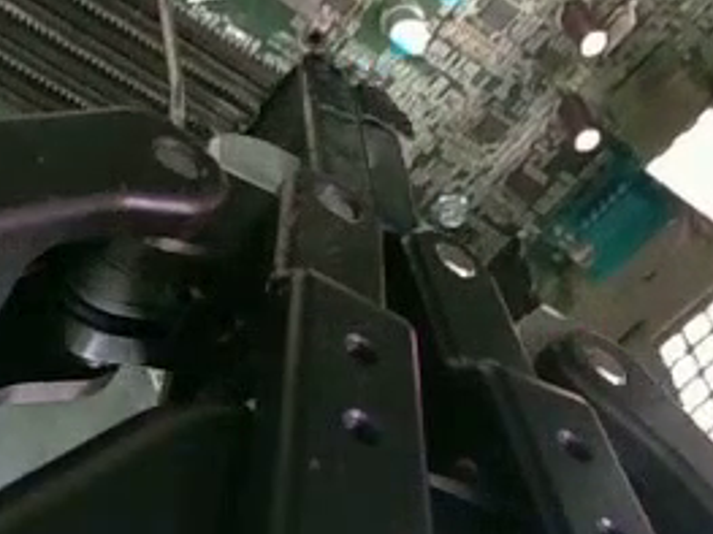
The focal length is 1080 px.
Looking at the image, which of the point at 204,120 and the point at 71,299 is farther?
the point at 204,120

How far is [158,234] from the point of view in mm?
105

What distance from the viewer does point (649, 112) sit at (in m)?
0.215

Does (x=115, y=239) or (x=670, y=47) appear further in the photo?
(x=670, y=47)

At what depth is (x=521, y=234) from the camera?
0.815ft

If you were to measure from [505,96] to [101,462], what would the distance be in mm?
166

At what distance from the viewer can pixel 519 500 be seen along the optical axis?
90 millimetres

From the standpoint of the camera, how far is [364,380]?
0.089 metres

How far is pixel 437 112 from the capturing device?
0.750 ft

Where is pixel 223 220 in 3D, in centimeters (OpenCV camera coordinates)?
(-1.4, -0.5, 11.5)

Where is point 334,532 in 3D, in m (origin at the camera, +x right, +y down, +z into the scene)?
(-0.002, 0.017, 0.072)

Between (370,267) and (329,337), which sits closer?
(329,337)

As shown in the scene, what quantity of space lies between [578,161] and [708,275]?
0.124ft

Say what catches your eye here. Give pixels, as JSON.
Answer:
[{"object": "wire lever", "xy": [169, 39]}]

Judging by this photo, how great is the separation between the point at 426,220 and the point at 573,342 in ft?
0.404

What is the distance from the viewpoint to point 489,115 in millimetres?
229

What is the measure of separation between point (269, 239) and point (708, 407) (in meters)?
0.119

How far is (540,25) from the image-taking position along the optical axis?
0.715 ft
